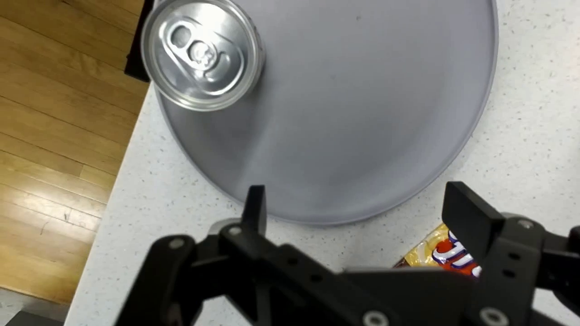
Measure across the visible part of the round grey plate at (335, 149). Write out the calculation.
True size: about 25.7 cm
Edge pixels: (162, 112), (481, 112)
Apparent size = 481 - 162 = 319 px
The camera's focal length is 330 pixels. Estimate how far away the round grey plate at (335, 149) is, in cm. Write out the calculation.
Distance = focal length * true size / apparent size = 330 * 25.7 / 319 = 26.6 cm
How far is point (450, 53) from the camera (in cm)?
27.0
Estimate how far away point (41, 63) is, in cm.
102.3
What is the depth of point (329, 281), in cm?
8.1
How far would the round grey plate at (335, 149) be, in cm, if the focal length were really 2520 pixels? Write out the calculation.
Distance = focal length * true size / apparent size = 2520 * 25.7 / 319 = 203.0 cm
